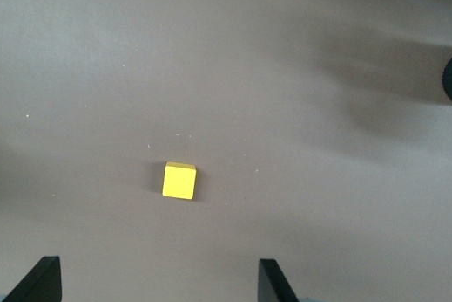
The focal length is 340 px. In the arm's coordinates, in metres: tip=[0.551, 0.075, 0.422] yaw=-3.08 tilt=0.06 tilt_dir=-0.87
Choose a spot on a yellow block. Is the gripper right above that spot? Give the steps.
Yellow block: at (178, 181)
Going straight down, the gripper lands at: (185, 165)
Error right in the image ≈ -0.010 m
Error up in the image ≈ -0.022 m
Image right, in the arm's axes = (cos(yaw), sin(yaw)) = (cos(-3.08), sin(-3.08)) = (-0.998, -0.062)
Image up, in the arm's axes = (-sin(yaw), cos(yaw)) = (0.062, -0.998)
Move = error right × image right + error up × image up = -0.010 × (-0.998, -0.062) + (-0.022) × (0.062, -0.998) = (0.009, 0.023) m
Goal = tip + move = (0.551, 0.075) + (0.009, 0.023) = (0.560, 0.098) m
Distance to move = √(0.009² + 0.023²) = 0.025 m
Lined up (within 0.02 m)? 0.025 ≥ 0.02, so no
